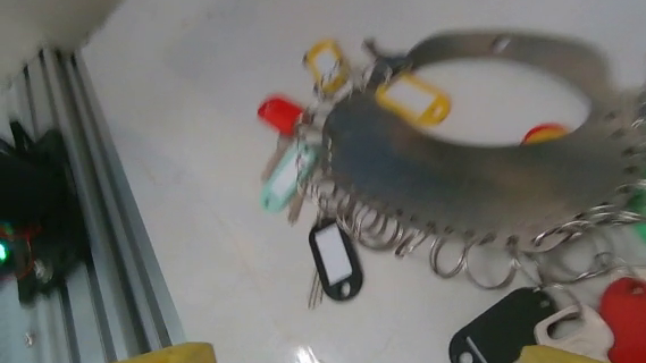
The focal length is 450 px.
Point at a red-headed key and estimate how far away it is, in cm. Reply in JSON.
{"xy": [634, 310], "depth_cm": 15.9}
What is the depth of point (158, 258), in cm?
30.4
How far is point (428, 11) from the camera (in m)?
0.276
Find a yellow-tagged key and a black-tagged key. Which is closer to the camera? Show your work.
Yellow-tagged key: at (410, 96), depth ≈ 25.4 cm
Black-tagged key: at (491, 342), depth ≈ 18.1 cm
Compare the depths: 18.1 < 25.4
Answer: black-tagged key
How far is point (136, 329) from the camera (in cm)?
29.3
